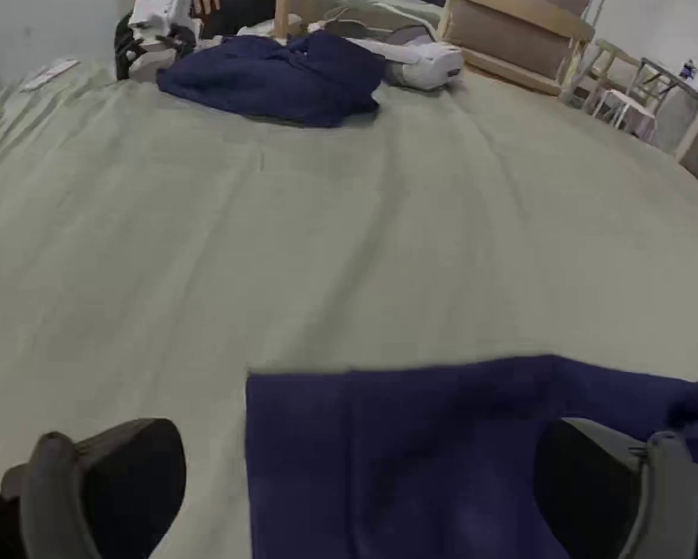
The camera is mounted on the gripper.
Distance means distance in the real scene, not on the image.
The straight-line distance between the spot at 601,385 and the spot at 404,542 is 17.0 cm.
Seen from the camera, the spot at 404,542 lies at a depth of 12.8 cm.
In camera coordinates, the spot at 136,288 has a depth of 20.5 cm.
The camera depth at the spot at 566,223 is 31.3 cm.
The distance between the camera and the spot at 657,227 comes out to 35.8 cm.
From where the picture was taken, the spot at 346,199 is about 28.4 cm away.
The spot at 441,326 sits 21.5 cm from the camera.
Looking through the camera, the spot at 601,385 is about 18.7 cm away.
